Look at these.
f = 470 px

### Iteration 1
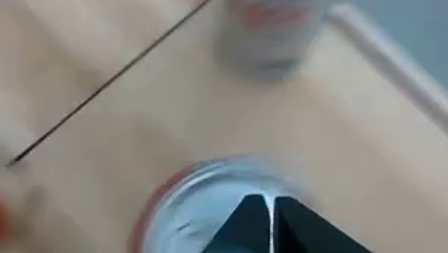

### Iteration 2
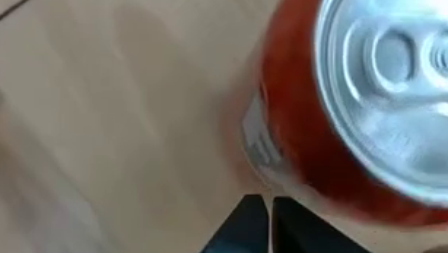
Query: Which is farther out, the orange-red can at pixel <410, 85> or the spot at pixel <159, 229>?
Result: the spot at pixel <159, 229>
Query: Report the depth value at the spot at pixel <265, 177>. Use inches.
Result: approximately 7.8 inches
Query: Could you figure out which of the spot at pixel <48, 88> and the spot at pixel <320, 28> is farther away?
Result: the spot at pixel <48, 88>
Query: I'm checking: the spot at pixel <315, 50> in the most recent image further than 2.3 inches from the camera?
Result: yes
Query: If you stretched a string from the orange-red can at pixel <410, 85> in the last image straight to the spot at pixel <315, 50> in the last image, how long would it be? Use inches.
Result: approximately 1.0 inches
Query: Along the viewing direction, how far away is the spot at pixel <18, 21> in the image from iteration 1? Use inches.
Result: approximately 13.1 inches
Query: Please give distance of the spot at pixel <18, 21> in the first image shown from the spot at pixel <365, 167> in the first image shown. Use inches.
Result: approximately 9.9 inches
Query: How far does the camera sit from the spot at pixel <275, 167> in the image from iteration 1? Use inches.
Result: approximately 10.6 inches
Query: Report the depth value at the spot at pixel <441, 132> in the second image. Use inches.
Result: approximately 4.5 inches
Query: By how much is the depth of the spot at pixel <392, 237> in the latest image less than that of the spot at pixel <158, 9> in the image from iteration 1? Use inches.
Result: 5.4 inches
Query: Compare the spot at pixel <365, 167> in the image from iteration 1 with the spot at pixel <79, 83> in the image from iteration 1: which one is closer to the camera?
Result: the spot at pixel <365, 167> in the image from iteration 1
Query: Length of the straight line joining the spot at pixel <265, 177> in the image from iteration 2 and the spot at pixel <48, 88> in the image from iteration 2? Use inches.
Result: approximately 3.8 inches
